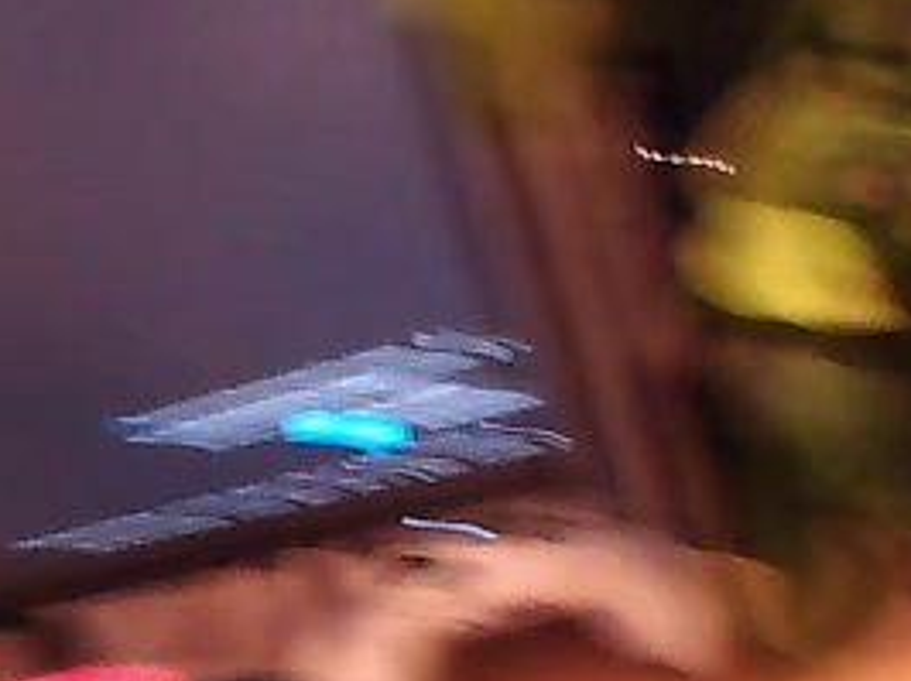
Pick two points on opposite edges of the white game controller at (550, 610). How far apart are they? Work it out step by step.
Physical size ≈ 16.6 cm
Edge pixels: (287, 676), (705, 572)
Apparent size = √((705 - 287)² + (676 - 572)²) = 431 px
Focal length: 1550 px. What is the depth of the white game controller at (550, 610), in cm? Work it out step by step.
Distance = focal length × physical size / apparent size = 1550 × 16.6 / 431 = 59.7 cm
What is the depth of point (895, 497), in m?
0.456
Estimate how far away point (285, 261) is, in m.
0.467
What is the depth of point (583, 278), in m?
0.537
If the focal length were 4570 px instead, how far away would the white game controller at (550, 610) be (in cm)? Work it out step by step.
Distance = focal length × physical size / apparent size = 4570 × 16.6 / 431 = 176.0 cm
